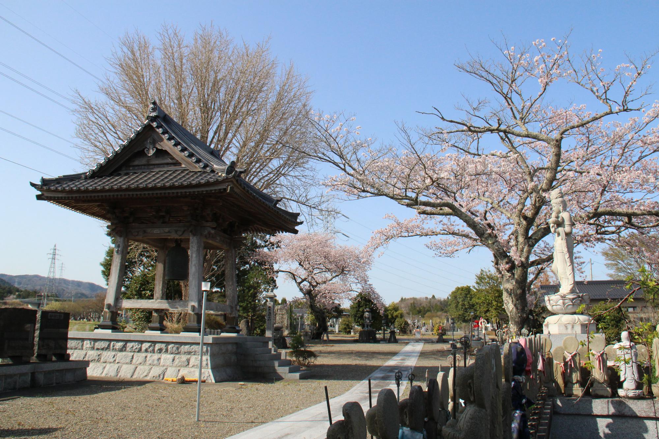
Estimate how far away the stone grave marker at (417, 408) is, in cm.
303.7
